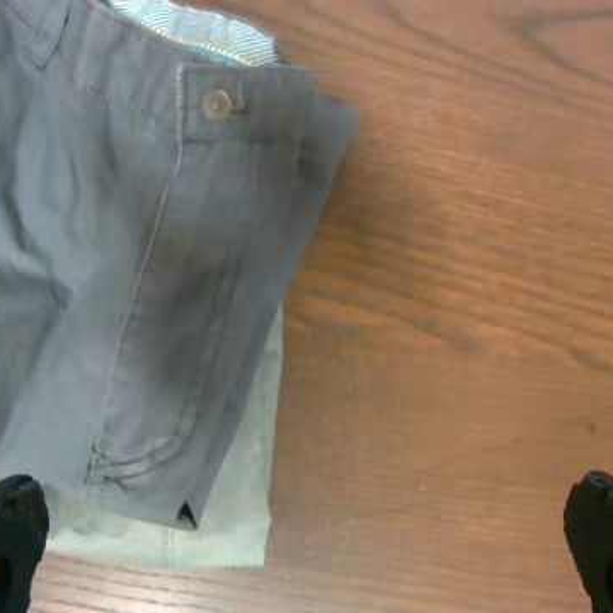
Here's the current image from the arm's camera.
lateral delta fingertips to the waistband near (x=155, y=75) 7.3 cm to the left.
What distance along the pointing axis separates the jaws from the waistband near (x=155, y=75)? 21.6 cm.
